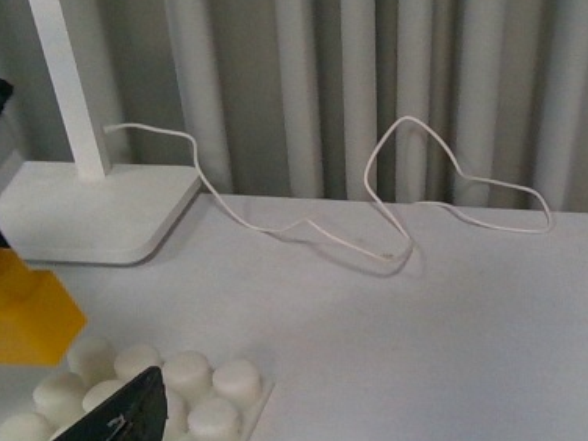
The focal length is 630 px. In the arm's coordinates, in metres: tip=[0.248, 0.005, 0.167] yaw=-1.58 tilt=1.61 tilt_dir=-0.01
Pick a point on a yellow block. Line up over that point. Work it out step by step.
Yellow block: pixel (21, 305)
Where the gripper would land: below the image
Error right in the image ≈ -0.160 m
Error up in the image ≈ 0.151 m
Image right, in the arm's axes = (cos(yaw), sin(yaw)) = (cos(-1.58), sin(-1.58)) = (-0.009, -1.000)
Image up, in the arm's axes = (-sin(yaw), cos(yaw)) = (1.000, -0.009)
Move = error right · image right + error up · image up = -0.160 · (-0.009, -1.000) + 0.151 · (1.000, -0.009) = (0.152, 0.159) m
Target = tip + move = (0.248, 0.005) + (0.152, 0.159) = (0.400, 0.164) m
Length of the move = √(0.152² + 0.159²) = 0.220 m
Lined up before the move (within 0.02 m)? 0.220 ≥ 0.02, so no
